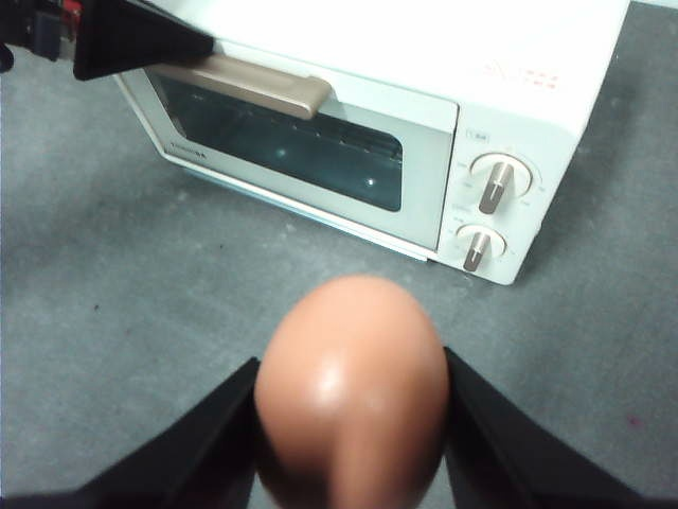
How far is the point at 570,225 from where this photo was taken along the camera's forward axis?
0.447 meters

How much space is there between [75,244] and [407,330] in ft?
1.553

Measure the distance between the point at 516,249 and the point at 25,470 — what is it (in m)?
0.408

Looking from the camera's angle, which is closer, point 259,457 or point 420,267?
point 259,457

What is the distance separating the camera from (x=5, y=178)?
52.6cm

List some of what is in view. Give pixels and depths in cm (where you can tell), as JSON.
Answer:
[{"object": "oven", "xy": [287, 139]}, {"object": "reddish-brown egg", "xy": [350, 393], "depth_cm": 8.2}]

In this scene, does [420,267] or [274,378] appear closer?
[274,378]

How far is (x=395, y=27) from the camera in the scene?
29.0 cm

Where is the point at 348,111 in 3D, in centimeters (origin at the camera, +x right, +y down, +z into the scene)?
(0.0, -9.1, 30.7)

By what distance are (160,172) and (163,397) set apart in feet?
0.806

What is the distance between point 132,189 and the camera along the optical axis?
506 millimetres

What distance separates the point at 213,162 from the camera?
0.460 metres

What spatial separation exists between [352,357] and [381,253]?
1.190 feet

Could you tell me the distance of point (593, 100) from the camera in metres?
0.252

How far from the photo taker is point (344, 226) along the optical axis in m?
0.432

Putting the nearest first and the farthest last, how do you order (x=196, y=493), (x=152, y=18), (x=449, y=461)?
1. (x=196, y=493)
2. (x=449, y=461)
3. (x=152, y=18)

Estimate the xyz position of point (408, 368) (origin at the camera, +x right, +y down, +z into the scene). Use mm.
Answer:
(11, 21, 88)

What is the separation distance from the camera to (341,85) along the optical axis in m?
0.290
